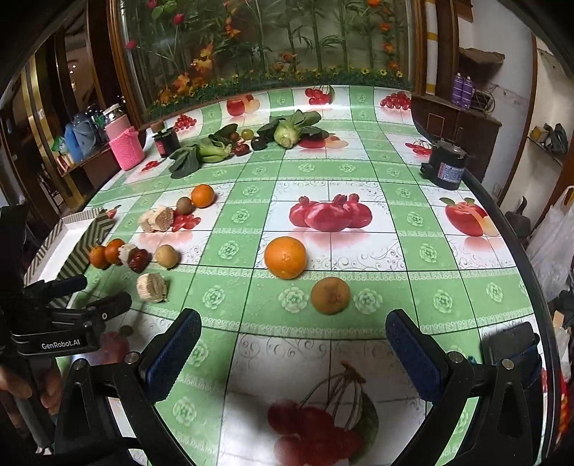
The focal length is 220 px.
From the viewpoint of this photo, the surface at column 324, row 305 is 15.0 cm away.
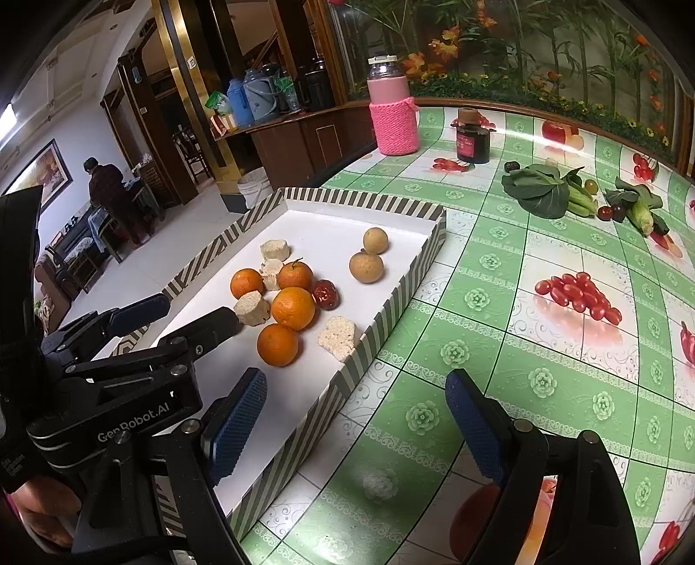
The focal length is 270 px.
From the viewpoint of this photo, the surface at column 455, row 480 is 11.7 cm away.
